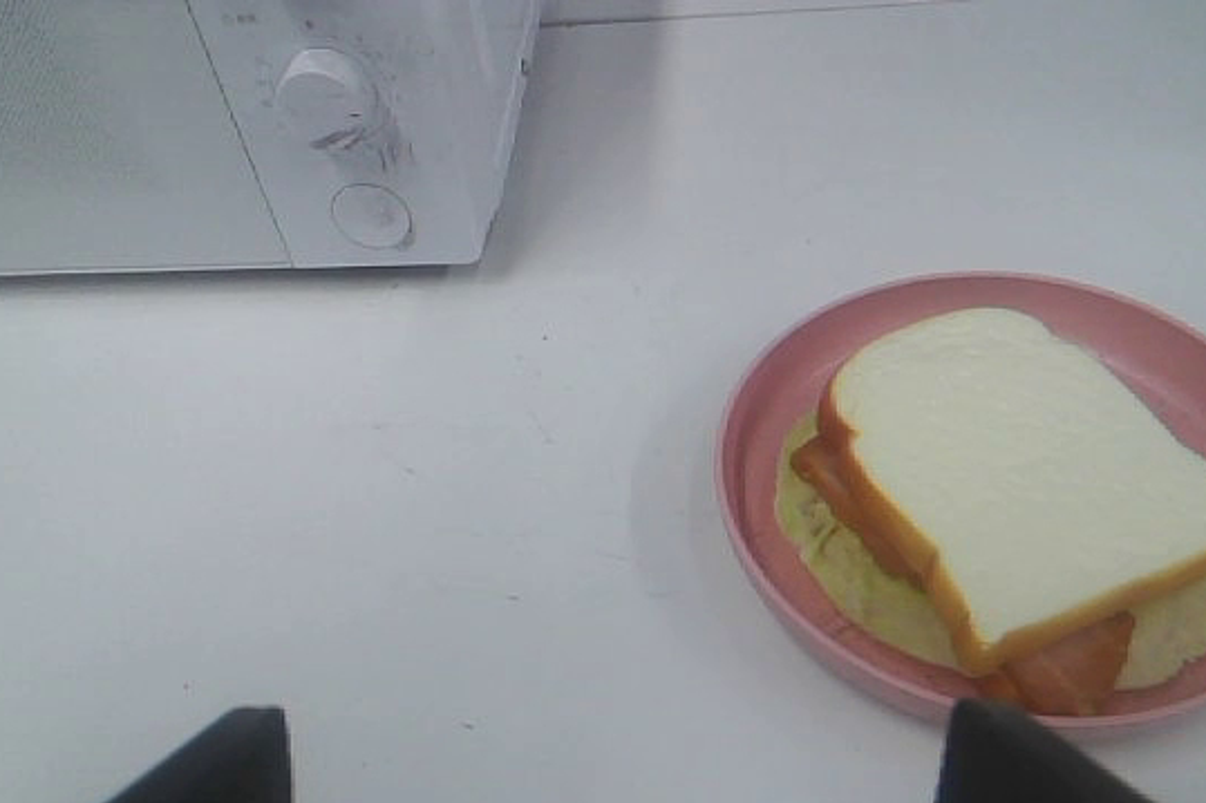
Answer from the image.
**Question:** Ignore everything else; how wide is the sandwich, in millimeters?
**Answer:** Approximately 150mm

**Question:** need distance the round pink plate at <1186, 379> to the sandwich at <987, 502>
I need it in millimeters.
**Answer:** Approximately 131mm

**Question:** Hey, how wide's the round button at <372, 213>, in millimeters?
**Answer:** Approximately 36mm

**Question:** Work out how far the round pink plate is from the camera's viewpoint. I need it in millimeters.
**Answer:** Approximately 440mm

